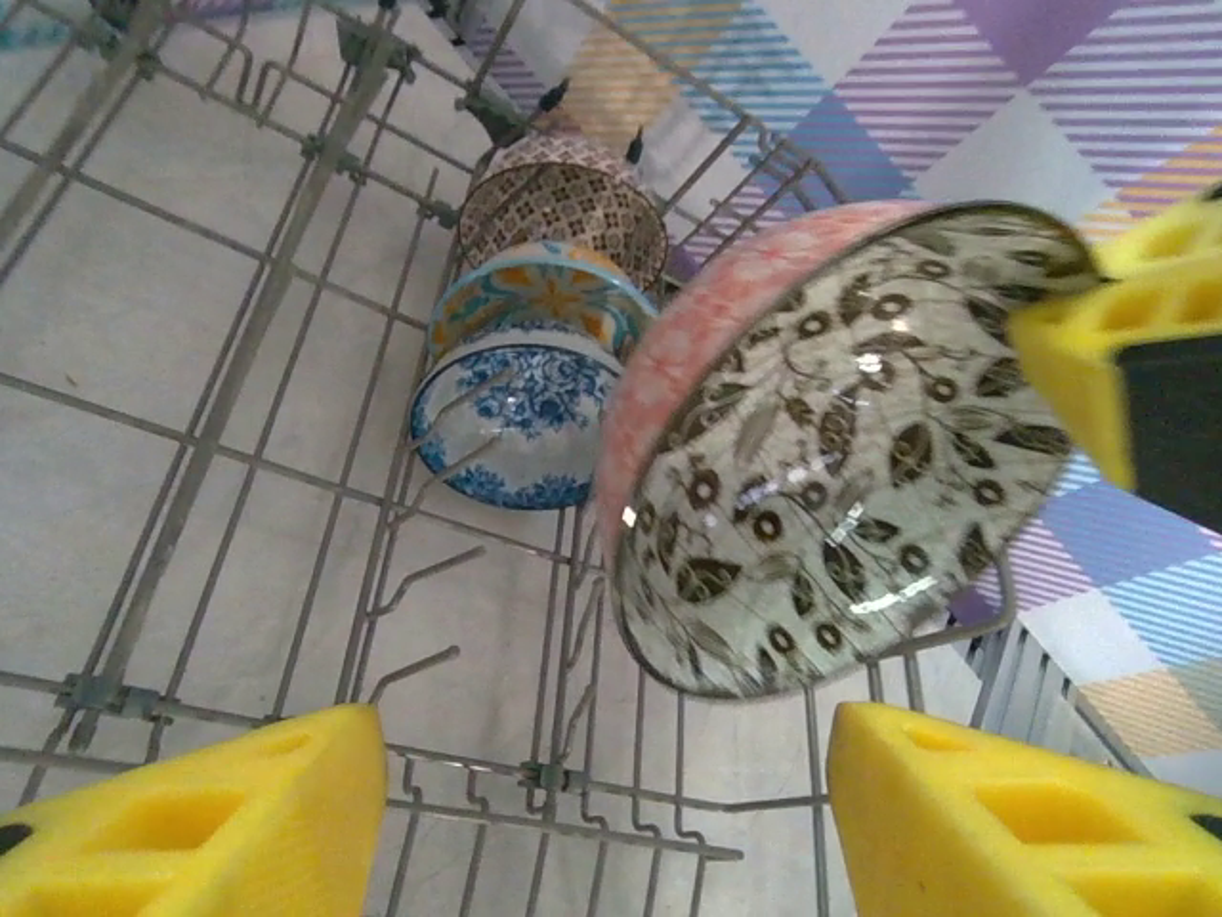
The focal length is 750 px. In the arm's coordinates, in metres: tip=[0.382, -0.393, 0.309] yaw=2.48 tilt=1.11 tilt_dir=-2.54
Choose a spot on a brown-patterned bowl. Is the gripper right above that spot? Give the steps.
Brown-patterned bowl: at (554, 186)
Spot straight below the gripper: (241, 875)
Error right in the image ≈ 0.059 m
Error up in the image ≈ 0.303 m
Image right, in the arm's axes = (cos(yaw), sin(yaw)) = (cos(2.48), sin(2.48)) = (-0.789, 0.614)
Image up, in the arm's axes = (-sin(yaw), cos(yaw)) = (-0.614, -0.789)
Move = error right × image right + error up × image up = 0.059 × (-0.789, 0.614) + 0.303 × (-0.614, -0.789) = (-0.233, -0.203) m
Goal = tip + move = (0.382, -0.393) + (-0.233, -0.203) = (0.149, -0.596) m
Length of the move = √((-0.233)² + (-0.203)²) = 0.309 m
Lined up (within 0.02 m)? 0.309 ≥ 0.02, so no
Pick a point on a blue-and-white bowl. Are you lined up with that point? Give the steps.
Blue-and-white bowl: at (541, 415)
Spot straight below the gripper: (241, 875)
Error right in the image ≈ 0.097 m
Error up in the image ≈ 0.227 m
Image right, in the arm's axes = (cos(yaw), sin(yaw)) = (cos(2.48), sin(2.48)) = (-0.789, 0.614)
Image up, in the arm's axes = (-sin(yaw), cos(yaw)) = (-0.614, -0.789)
Move = error right × image right + error up × image up = 0.097 × (-0.789, 0.614) + 0.227 × (-0.614, -0.789) = (-0.216, -0.120) m
Goal = tip + move = (0.382, -0.393) + (-0.216, -0.120) = (0.166, -0.513) m
Length of the move = √((-0.216)² + (-0.120)²) = 0.247 m
Lined up (within 0.02 m)? 0.247 ≥ 0.02, so no
